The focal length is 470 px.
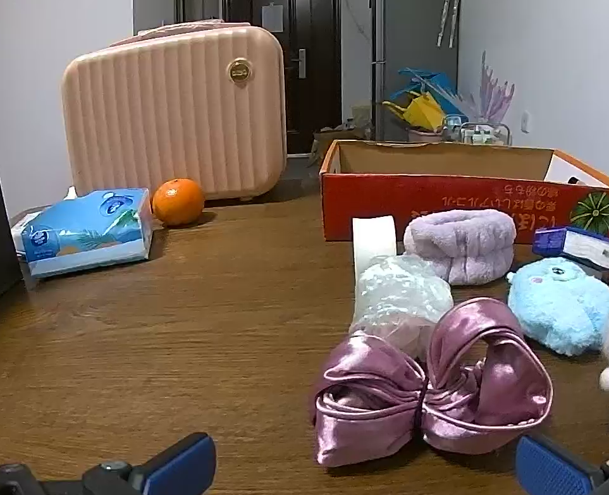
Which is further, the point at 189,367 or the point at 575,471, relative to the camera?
the point at 189,367

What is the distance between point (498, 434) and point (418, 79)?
2686 mm

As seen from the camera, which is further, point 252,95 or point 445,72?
point 445,72

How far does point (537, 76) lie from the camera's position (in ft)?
5.522

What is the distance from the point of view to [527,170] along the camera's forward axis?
0.634 metres

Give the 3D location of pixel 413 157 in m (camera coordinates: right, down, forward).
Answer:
(0.151, -0.131, 0.651)

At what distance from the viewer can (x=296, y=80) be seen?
466.7 centimetres

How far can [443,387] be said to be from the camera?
0.198 m

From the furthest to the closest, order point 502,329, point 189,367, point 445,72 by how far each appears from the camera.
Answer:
point 445,72 → point 189,367 → point 502,329

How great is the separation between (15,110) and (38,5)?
69.6cm

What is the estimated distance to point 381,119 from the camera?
3067mm

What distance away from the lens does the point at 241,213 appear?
0.589 metres

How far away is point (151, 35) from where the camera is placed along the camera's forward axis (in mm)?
614

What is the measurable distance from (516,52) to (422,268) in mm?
2057

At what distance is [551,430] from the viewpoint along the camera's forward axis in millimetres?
211

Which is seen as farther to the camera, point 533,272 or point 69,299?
point 69,299

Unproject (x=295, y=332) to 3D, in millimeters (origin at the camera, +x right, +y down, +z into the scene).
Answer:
(-7, 59, 324)

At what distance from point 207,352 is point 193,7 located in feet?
13.604

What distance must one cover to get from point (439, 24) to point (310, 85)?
2.063m

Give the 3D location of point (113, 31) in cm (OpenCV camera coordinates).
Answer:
(-115.5, -130.6, 245.1)

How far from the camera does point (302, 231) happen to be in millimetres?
514

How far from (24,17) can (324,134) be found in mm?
2869

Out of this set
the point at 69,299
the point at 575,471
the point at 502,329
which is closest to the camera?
the point at 575,471
